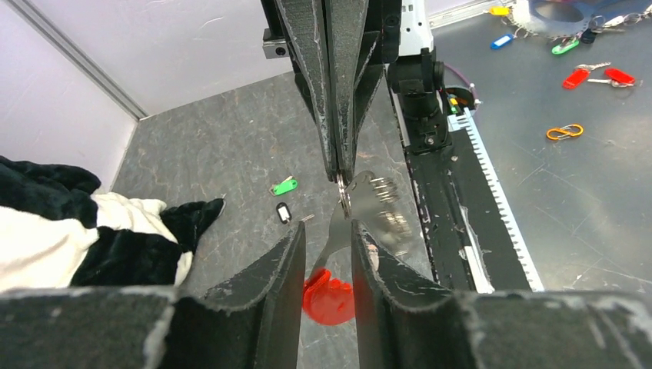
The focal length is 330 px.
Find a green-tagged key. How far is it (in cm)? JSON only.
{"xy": [284, 186], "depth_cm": 64.5}
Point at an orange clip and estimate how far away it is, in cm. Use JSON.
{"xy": [565, 132], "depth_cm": 52.4}
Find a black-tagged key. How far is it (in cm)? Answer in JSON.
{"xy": [284, 212], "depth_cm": 60.8}
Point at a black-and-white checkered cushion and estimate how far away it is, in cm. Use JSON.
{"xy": [61, 231], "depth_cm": 45.0}
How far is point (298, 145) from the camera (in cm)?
69.9
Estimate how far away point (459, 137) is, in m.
0.58
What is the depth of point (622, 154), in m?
0.48
